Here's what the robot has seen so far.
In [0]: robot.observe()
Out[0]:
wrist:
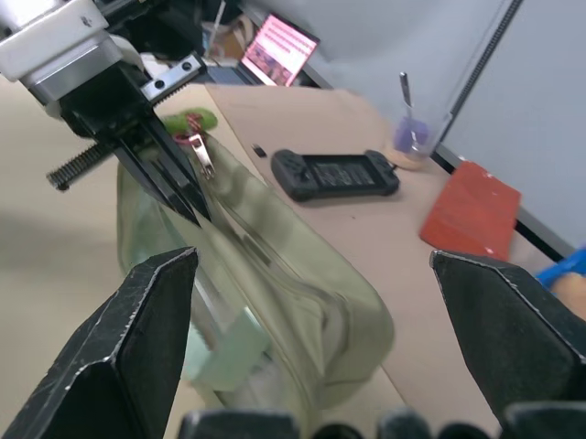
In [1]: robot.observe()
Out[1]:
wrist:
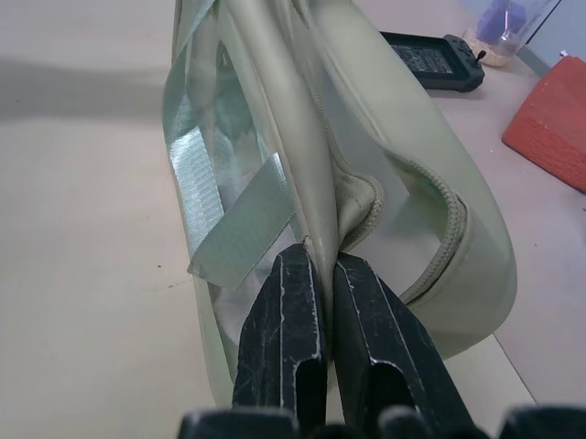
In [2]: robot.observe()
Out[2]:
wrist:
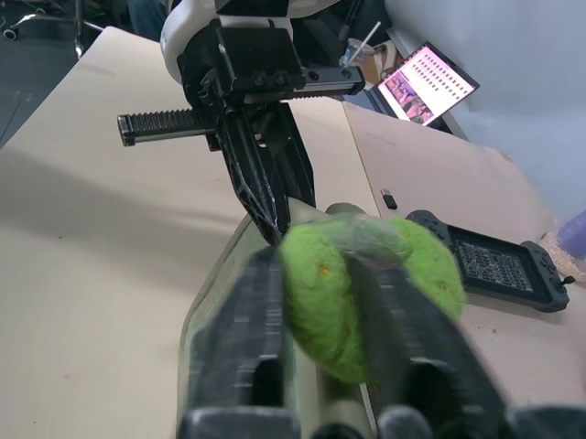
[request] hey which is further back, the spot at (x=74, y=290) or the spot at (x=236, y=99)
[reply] The spot at (x=74, y=290)
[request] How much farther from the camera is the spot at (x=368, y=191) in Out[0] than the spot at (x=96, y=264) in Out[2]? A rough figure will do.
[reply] 29 centimeters
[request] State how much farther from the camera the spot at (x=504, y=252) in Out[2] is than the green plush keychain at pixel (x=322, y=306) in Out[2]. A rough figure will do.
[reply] 35 centimeters
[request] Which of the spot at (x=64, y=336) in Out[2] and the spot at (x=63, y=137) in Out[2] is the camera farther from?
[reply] The spot at (x=63, y=137) in Out[2]
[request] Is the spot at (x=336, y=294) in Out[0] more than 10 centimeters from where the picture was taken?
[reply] Yes
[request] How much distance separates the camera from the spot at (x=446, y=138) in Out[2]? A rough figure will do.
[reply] 72 centimeters
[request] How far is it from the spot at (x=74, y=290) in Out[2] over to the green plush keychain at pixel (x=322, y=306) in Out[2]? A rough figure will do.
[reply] 23 centimeters
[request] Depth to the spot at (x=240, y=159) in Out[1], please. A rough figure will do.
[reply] 18 centimeters
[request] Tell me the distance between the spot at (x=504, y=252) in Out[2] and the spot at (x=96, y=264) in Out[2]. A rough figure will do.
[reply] 44 centimeters
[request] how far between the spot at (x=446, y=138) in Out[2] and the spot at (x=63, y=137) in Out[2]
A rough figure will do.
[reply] 66 centimeters
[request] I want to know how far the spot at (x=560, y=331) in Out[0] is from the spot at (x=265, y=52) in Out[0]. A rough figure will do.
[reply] 124 centimeters
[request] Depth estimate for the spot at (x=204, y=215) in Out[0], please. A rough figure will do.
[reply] 21 centimeters
